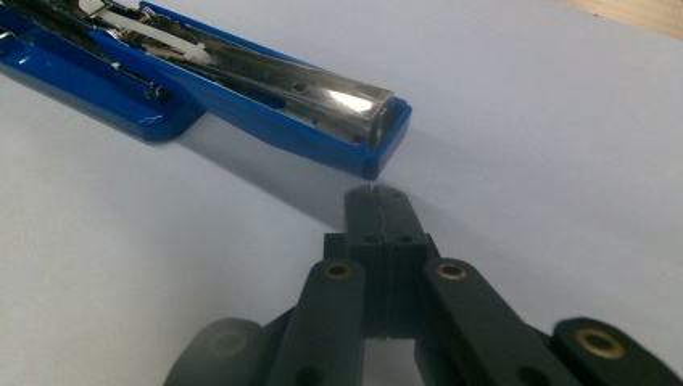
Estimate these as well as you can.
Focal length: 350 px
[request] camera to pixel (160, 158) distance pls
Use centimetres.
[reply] approximately 13.3 centimetres
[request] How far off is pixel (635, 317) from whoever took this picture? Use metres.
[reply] approximately 0.105 metres
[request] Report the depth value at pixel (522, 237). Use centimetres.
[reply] approximately 11.9 centimetres
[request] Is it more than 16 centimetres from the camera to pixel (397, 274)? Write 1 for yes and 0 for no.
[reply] 0
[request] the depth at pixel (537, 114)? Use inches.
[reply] approximately 5.9 inches
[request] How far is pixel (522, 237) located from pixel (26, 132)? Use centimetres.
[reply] approximately 19.2 centimetres
